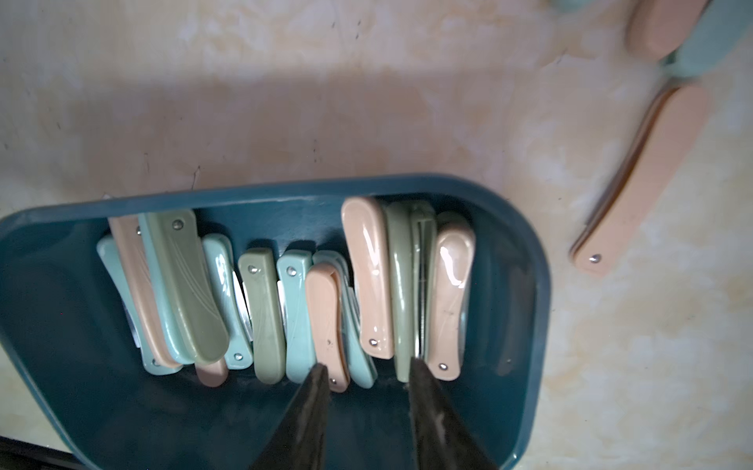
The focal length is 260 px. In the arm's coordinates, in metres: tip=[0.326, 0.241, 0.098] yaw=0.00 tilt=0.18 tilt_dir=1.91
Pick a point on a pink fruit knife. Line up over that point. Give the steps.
Pink fruit knife: at (368, 276)
Going straight down, the gripper lands at: (378, 292)
Error right in the image ≈ -0.006 m
Error up in the image ≈ 0.009 m
Image right, in the arm's axes = (cos(yaw), sin(yaw)) = (cos(0.00), sin(0.00)) = (1.000, 0.000)
Image up, in the arm's axes = (-sin(yaw), cos(yaw)) = (0.000, 1.000)
Move = error right × image right + error up × image up = -0.006 × (1.000, 0.000) + 0.009 × (0.000, 1.000) = (-0.006, 0.009) m
Goal = tip + move = (0.326, 0.241) + (-0.006, 0.009) = (0.320, 0.250) m
Length of the move = √((-0.006)² + 0.009²) = 0.011 m
Lined up before moving (within 0.02 m)? 0.011 < 0.02, so yes
